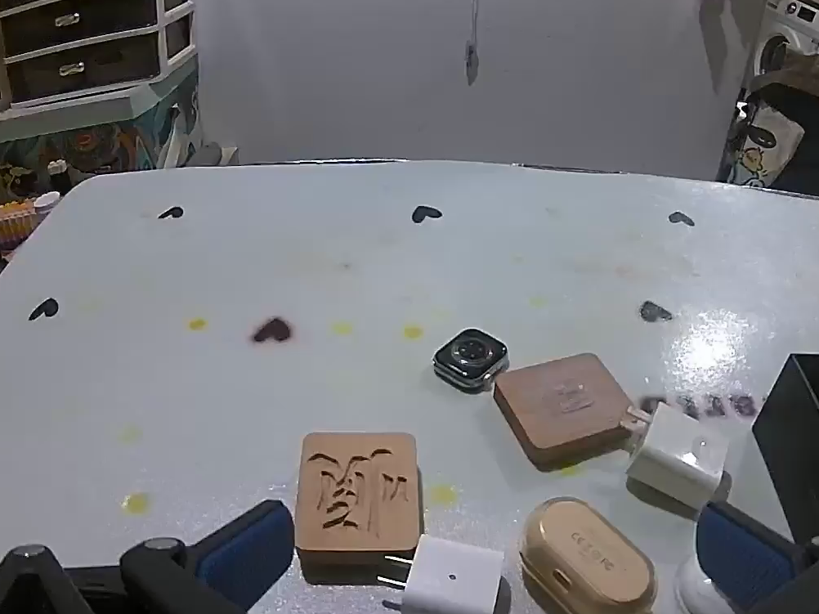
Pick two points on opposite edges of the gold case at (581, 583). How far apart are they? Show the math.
Physical size: about 4.8 cm
Opposite edges: (558, 609), (625, 536)
Size in pixels = sqrt((625 - 558)^2 + (609 - 536)^2) = 99 px
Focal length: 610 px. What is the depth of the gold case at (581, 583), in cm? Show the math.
Depth = focal length * physical size / size in pixels = 610 * 4.8 / 99 = 29.6 cm
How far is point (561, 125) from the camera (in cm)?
120.3
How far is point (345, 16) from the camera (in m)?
1.008
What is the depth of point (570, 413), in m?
0.371
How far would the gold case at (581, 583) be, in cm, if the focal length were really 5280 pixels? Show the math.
Depth = focal length * physical size / size in pixels = 5280 * 4.8 / 99 = 256.0 cm
